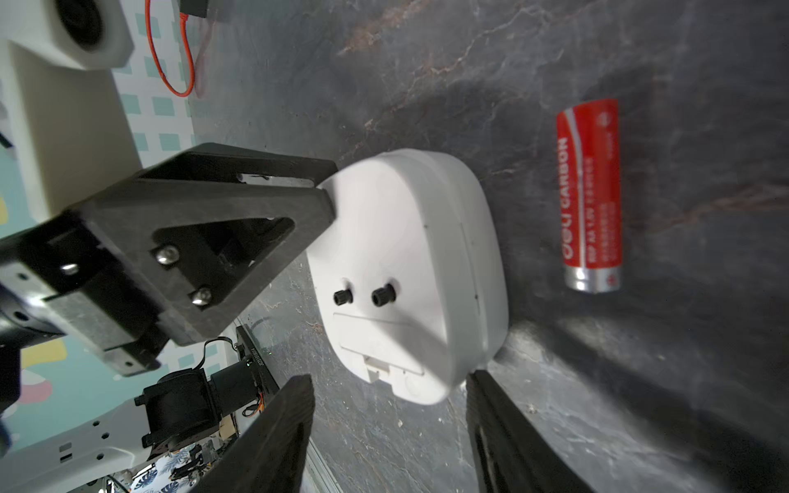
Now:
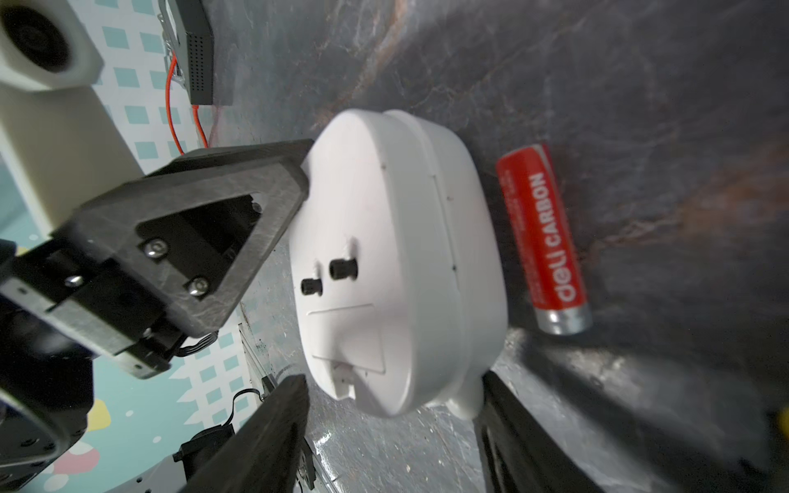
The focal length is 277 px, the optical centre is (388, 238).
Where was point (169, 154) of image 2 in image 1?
[145, 73]
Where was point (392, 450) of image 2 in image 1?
[384, 405]
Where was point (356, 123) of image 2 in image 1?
moved
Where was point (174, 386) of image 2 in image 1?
hidden
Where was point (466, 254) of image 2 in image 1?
moved
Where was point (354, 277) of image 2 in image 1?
moved
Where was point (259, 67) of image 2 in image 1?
out of view
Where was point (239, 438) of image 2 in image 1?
on the gripper
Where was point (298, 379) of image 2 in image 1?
on the gripper
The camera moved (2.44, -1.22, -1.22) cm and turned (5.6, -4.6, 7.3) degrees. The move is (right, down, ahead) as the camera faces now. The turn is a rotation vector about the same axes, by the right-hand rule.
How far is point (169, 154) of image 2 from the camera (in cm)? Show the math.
In image 1: (145, 73)
Lens distortion: small, but non-square pixels can throw off triangulation
Estimated depth ≈ 55.4 cm
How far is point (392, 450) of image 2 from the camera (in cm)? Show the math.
In image 1: (384, 405)
Lens distortion: small, but non-square pixels can throw off triangulation
Estimated depth ≈ 19.3 cm
